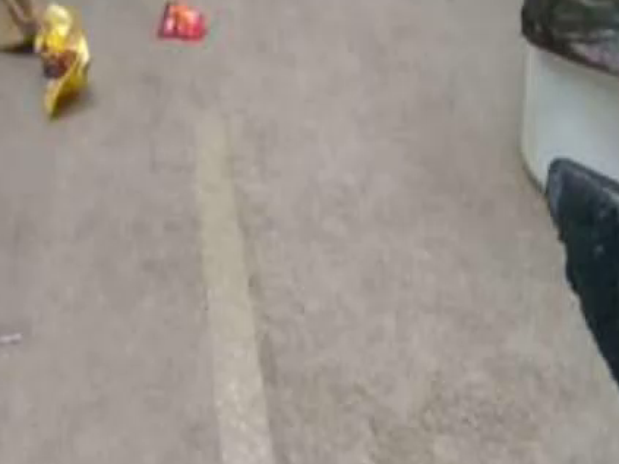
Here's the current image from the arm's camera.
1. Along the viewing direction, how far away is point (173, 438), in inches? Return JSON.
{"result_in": 19.9}
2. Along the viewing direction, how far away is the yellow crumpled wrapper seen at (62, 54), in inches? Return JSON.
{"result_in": 36.0}
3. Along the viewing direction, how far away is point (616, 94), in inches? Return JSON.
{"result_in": 26.7}
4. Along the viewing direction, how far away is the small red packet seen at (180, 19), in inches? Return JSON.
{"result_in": 40.8}
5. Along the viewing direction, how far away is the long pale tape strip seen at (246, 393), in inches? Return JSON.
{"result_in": 21.5}
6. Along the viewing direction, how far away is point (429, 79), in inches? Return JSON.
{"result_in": 37.5}
